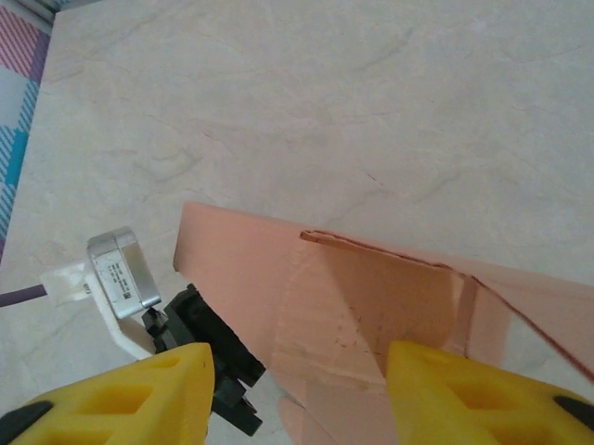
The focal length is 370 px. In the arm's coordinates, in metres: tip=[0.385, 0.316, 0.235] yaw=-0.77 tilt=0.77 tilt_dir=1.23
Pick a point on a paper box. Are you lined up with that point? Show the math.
Paper box: pixel (371, 306)
Spot straight below the gripper: (315, 355)
Error right in the image ≈ 0.017 m
Error up in the image ≈ 0.014 m
Image right, in the arm's axes = (cos(yaw), sin(yaw)) = (cos(-0.77), sin(-0.77)) = (0.718, -0.696)
Image up, in the arm's axes = (-sin(yaw), cos(yaw)) = (0.696, 0.718)
Move = error right · image right + error up · image up = 0.017 · (0.718, -0.696) + 0.014 · (0.696, 0.718) = (0.022, -0.002) m
New position = tip + move = (0.385, 0.316) + (0.022, -0.002) = (0.407, 0.314) m
Distance to move = √(0.022² + (-0.002)²) = 0.022 m
Lined up (within 0.02 m)? 0.022 ≥ 0.02, so no
